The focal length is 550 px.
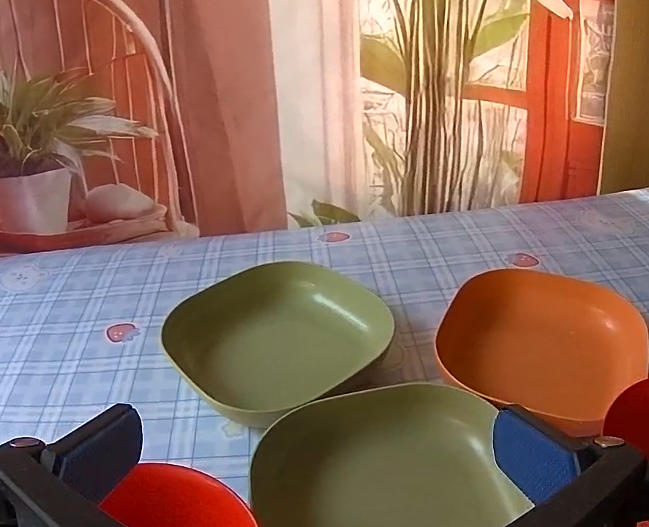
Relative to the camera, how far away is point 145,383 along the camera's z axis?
0.372 meters

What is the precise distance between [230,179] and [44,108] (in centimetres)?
24.3

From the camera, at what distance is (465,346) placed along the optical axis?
1.228 ft

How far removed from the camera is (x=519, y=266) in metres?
0.475

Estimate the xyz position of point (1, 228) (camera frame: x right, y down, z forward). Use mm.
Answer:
(-433, -50, 646)

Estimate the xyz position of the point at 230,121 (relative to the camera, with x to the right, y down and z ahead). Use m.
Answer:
(-0.106, -0.160, 0.600)

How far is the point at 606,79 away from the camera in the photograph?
55.9cm

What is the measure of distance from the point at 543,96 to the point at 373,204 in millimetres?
242

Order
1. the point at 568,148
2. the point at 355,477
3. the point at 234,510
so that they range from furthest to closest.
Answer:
1. the point at 568,148
2. the point at 355,477
3. the point at 234,510

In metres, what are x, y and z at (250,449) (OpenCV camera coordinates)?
(-0.045, 0.114, 0.321)

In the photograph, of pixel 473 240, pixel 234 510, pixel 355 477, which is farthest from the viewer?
pixel 473 240

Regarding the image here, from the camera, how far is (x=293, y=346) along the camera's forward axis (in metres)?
0.396

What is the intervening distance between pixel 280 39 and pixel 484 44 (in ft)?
0.722

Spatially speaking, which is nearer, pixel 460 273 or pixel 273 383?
pixel 273 383

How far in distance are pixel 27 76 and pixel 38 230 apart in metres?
0.205

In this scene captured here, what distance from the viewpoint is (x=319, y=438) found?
0.304 meters

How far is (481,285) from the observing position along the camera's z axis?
40.7 cm

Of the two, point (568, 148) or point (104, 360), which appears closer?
point (104, 360)

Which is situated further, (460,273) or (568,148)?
(568,148)

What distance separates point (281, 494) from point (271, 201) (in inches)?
17.00

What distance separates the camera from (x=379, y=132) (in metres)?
0.608

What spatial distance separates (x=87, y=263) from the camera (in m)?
0.526

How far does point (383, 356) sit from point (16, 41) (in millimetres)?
531
